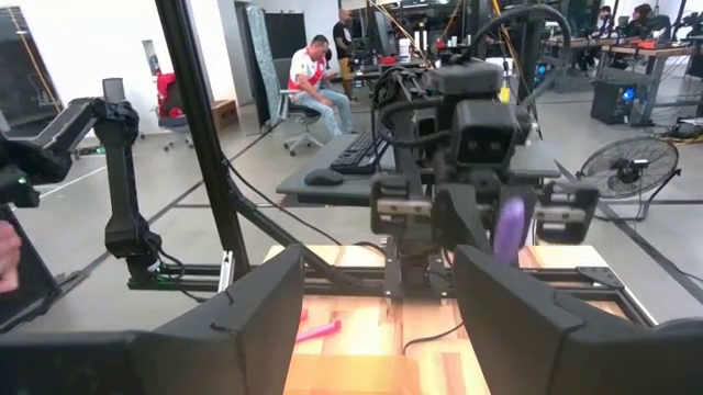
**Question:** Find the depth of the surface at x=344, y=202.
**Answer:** 1.1 m

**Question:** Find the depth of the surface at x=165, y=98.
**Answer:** 4.7 m

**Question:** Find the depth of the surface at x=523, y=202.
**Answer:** 0.3 m

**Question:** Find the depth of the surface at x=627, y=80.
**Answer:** 4.4 m

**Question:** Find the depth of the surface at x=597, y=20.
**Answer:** 4.9 m

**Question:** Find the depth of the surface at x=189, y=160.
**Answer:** 4.5 m

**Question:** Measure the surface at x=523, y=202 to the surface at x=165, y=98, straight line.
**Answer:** 5.3 m

